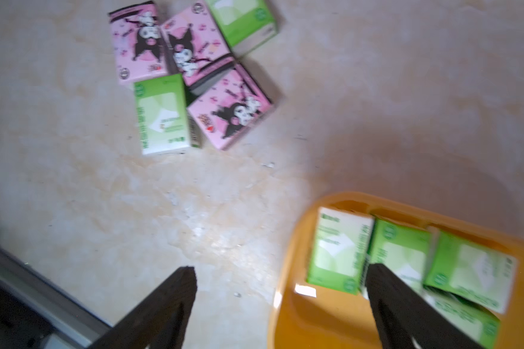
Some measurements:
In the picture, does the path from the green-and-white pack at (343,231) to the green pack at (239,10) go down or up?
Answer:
up
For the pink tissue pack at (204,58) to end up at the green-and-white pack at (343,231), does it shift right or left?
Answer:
right
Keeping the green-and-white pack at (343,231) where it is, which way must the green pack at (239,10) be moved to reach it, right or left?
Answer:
right
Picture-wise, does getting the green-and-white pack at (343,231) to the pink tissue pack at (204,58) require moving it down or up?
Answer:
up
